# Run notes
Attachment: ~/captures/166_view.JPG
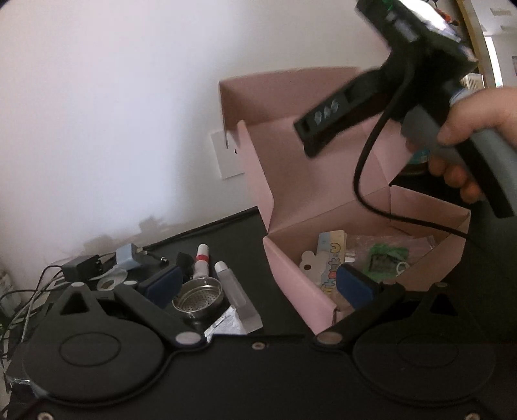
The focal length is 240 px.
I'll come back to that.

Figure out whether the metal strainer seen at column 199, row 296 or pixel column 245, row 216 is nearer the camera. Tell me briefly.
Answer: The metal strainer seen at column 199, row 296, it seems.
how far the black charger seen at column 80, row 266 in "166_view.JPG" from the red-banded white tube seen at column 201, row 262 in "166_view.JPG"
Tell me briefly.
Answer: Straight line: 21.2cm.
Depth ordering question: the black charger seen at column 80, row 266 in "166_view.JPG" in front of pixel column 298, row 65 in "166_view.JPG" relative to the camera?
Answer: yes
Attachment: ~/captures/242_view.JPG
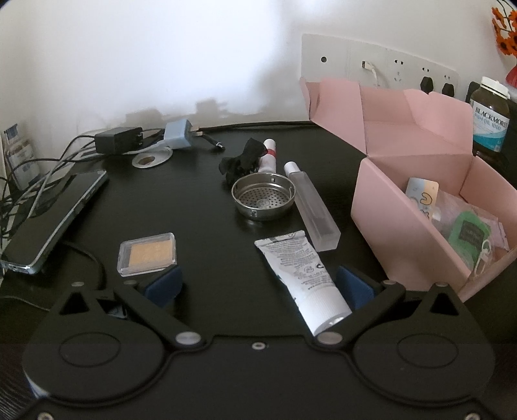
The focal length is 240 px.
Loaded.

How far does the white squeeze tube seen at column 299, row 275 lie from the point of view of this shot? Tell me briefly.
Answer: 14.2cm from the camera.
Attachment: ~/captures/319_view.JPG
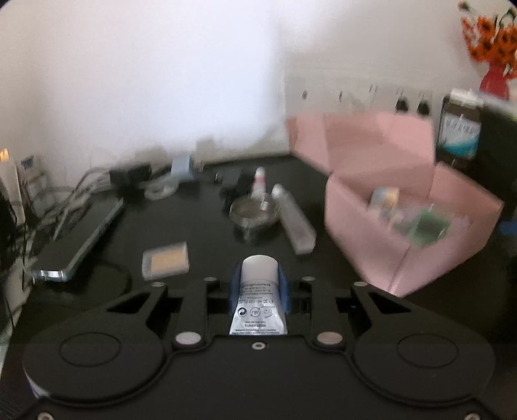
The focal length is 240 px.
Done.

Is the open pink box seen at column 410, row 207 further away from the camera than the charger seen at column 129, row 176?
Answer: no
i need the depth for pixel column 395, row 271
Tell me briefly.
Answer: Looks like 14.2cm.
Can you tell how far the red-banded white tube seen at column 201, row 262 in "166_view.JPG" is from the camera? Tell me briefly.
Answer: Around 28.3cm.
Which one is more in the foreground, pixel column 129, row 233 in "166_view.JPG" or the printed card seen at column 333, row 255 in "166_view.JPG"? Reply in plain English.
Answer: Going with the printed card seen at column 333, row 255 in "166_view.JPG".
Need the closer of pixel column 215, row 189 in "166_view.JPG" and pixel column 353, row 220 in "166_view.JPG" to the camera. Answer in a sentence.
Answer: Pixel column 353, row 220 in "166_view.JPG" is in front.
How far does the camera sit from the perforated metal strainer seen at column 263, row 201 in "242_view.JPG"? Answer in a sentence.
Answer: Its depth is about 21.7cm.
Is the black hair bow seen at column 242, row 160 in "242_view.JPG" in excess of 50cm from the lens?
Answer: no
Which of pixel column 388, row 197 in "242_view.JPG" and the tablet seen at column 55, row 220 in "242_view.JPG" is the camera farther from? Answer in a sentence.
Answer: It's the tablet seen at column 55, row 220 in "242_view.JPG".
